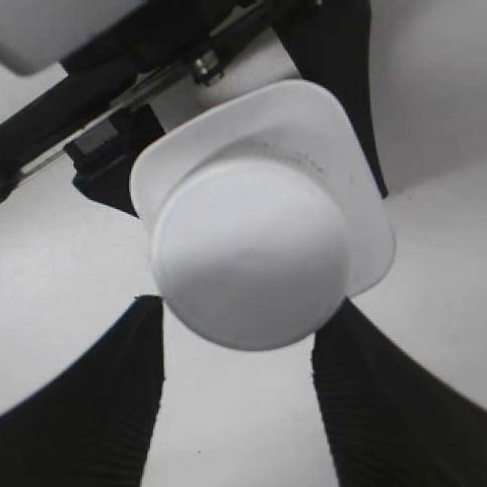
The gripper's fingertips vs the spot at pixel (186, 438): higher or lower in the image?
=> higher
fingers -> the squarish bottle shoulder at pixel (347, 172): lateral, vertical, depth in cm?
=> right by 2.6 cm, up by 3.6 cm, forward by 1.0 cm
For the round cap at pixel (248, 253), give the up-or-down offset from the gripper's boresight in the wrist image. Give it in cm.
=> up by 2.9 cm
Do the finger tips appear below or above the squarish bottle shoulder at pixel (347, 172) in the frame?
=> below
